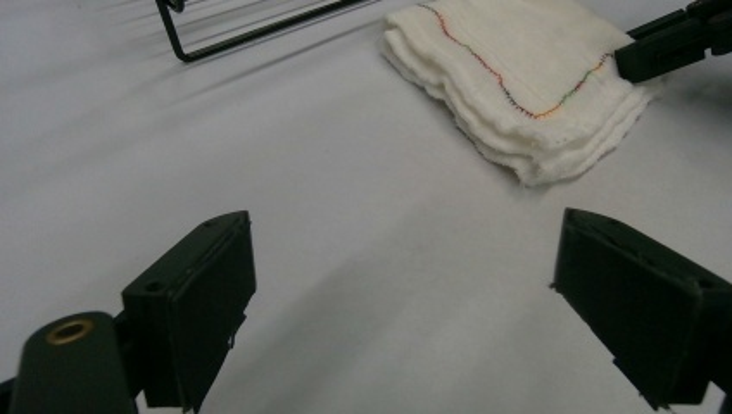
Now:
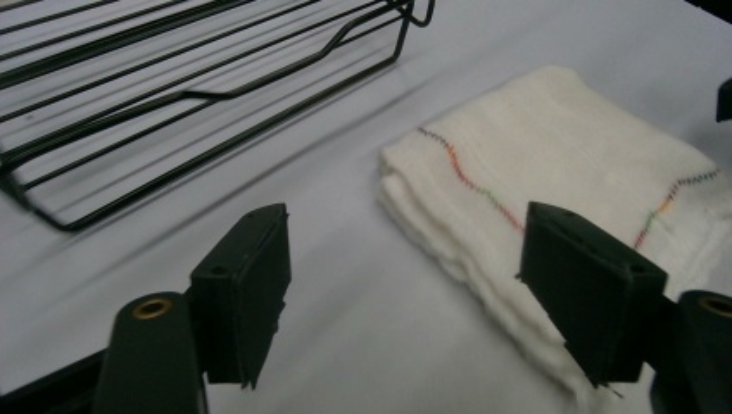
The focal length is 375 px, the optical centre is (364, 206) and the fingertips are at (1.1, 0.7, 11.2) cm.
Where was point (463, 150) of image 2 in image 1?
[450, 18]
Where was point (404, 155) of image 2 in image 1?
[403, 16]
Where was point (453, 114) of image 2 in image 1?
out of view
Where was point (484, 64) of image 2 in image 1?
out of view
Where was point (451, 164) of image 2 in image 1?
[440, 26]
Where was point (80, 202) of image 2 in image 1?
[195, 43]
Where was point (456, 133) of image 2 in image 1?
[445, 7]
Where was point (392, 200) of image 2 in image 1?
[392, 49]
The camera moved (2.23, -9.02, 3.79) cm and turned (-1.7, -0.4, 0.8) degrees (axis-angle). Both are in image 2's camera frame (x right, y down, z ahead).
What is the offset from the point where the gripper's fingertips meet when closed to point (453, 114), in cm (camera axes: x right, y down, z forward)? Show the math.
Same point in image 1: out of view, so can't triangulate
Estimated depth: about 20.8 cm
Right of the camera = (x - centre x) * depth / focal length = (453 - 364) * 20.8 / 375 = 4.9 cm
Down from the camera = (y - centre y) * depth / focal length = (114 - 206) * 20.8 / 375 = -5.1 cm
From the fingertips = (right, down, depth) - fingertips = (4.9, -5.1, 20.8) - (1.1, 0.7, 11.2) = (3.8, -5.8, 9.6) cm
Between the fingers? no
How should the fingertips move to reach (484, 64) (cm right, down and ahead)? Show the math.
Same point in image 1: out of view, so can't triangulate
Estimated depth: about 25.7 cm
Right of the camera = (x - centre x) * depth / focal length = (484 - 364) * 25.7 / 375 = 8.2 cm
Down from the camera = (y - centre y) * depth / focal length = (64 - 206) * 25.7 / 375 = -9.7 cm
From the fingertips = (right, down, depth) - fingertips = (8.2, -9.7, 25.7) - (1.1, 0.7, 11.2) = (7.1, -10.4, 14.5) cm
Between the fingers? no
